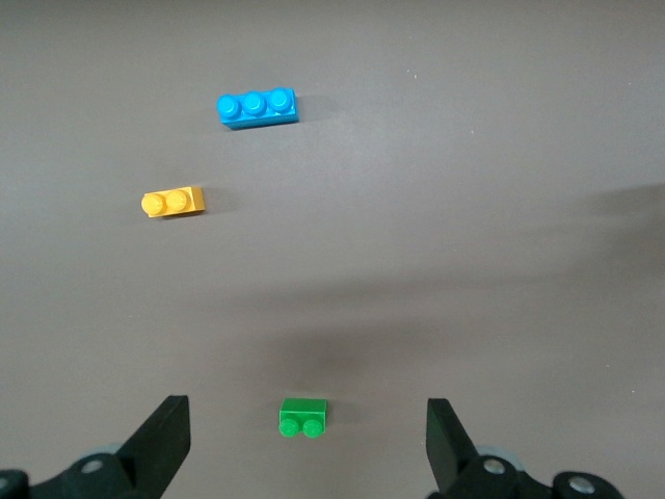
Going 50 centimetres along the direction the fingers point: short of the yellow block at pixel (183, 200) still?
no
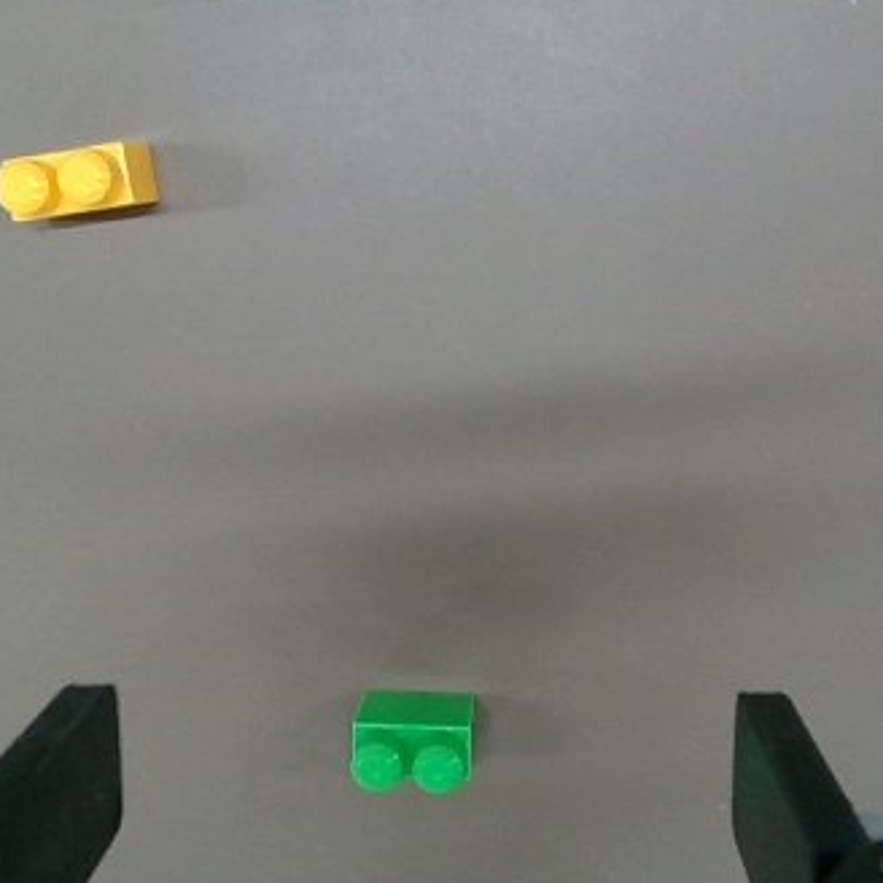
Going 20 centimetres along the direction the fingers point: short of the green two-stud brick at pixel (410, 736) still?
yes
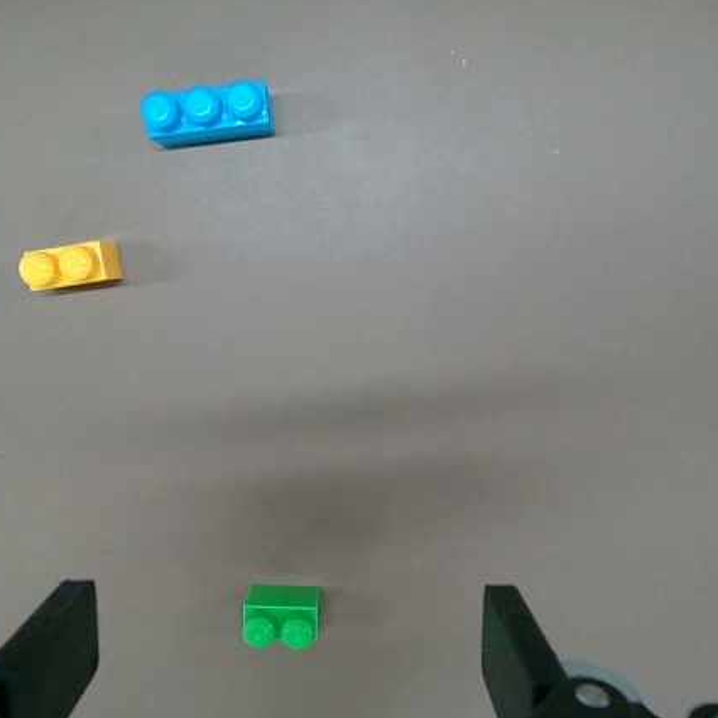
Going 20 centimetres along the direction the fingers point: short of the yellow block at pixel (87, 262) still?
yes
